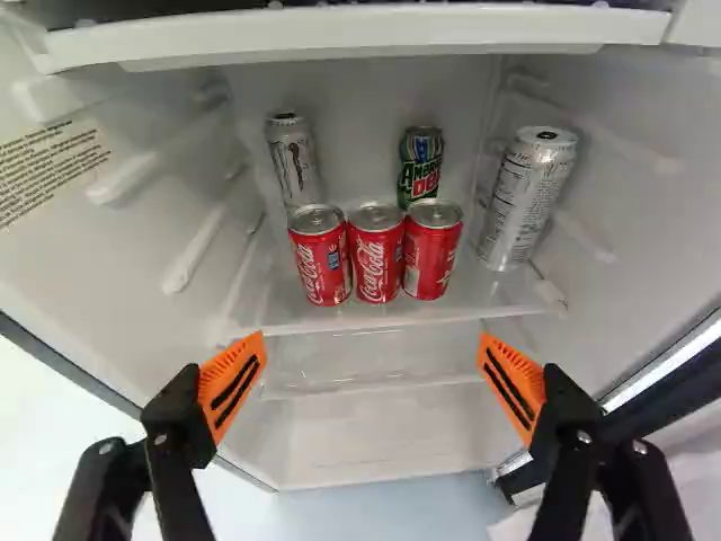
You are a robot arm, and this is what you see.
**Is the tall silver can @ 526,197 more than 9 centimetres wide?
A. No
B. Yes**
A.

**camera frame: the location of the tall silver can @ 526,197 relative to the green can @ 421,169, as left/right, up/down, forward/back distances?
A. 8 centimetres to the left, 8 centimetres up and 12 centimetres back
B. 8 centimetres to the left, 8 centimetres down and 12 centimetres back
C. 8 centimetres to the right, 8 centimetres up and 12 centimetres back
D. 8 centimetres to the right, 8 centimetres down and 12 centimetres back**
D.

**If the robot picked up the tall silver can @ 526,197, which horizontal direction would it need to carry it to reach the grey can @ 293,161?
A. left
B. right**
A.

